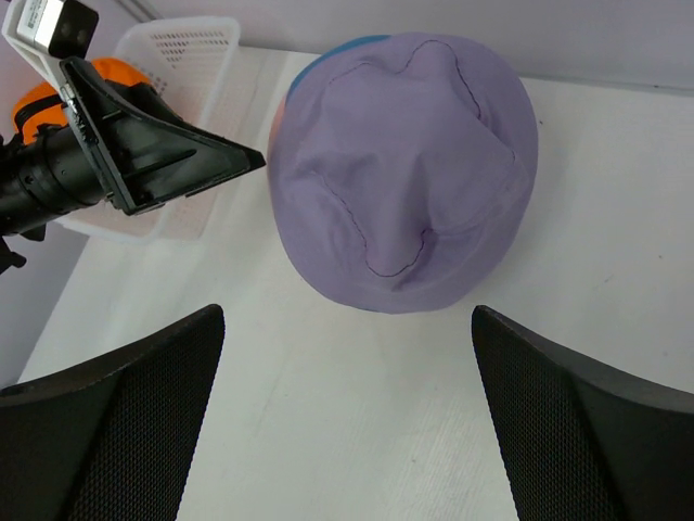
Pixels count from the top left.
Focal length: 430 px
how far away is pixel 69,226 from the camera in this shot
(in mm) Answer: 618
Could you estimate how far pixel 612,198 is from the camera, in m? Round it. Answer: 0.43
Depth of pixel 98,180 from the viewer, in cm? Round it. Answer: 31
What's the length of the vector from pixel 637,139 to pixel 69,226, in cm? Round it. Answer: 74
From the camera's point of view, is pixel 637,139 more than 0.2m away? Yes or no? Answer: yes
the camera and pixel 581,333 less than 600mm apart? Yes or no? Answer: yes
